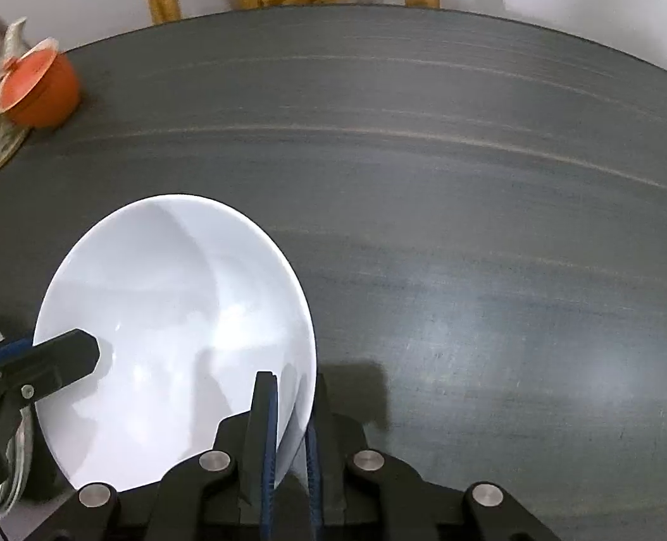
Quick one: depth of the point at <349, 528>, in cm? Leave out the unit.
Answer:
6.4
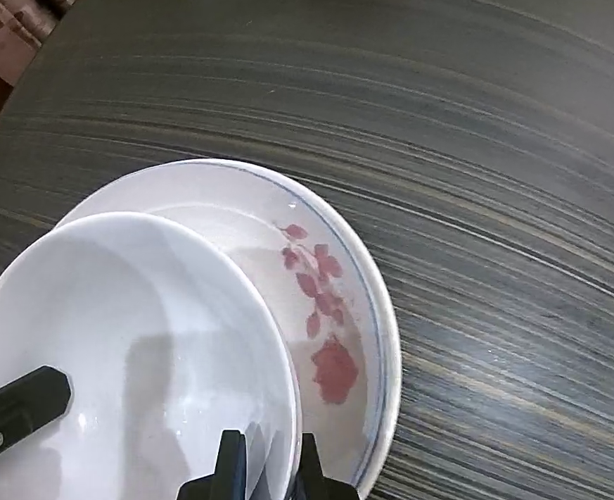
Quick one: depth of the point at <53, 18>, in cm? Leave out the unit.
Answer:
58.2
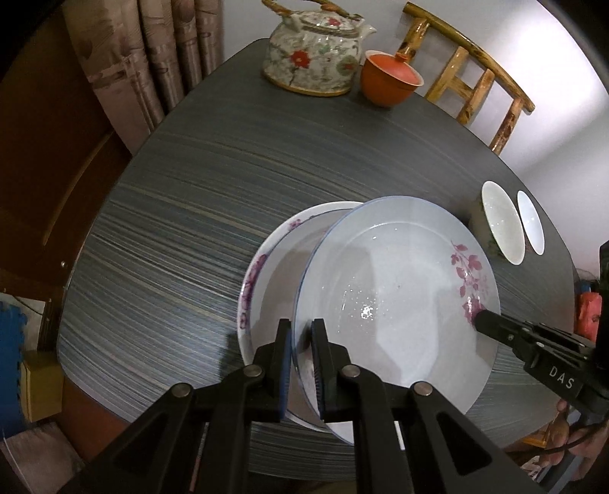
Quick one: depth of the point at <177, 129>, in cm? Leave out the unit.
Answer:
20.8
